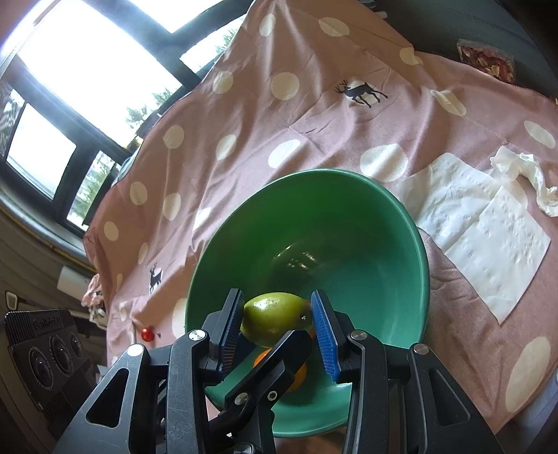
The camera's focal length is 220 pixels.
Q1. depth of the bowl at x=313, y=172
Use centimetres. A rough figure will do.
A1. 17 centimetres

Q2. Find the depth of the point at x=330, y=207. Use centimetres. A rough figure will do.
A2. 19 centimetres

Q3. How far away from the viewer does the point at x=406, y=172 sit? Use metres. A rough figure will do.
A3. 0.20 metres

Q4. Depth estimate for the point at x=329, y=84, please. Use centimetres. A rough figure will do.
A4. 34 centimetres

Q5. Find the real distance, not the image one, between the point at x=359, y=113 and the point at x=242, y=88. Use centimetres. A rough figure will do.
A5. 30 centimetres

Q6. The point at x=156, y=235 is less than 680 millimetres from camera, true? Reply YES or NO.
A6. YES

